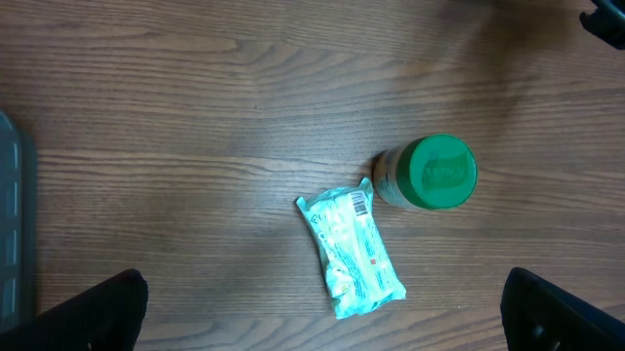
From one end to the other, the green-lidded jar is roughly 9.6 centimetres.
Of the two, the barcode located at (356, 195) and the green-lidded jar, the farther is the barcode.
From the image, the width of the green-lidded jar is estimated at 5.9 centimetres.
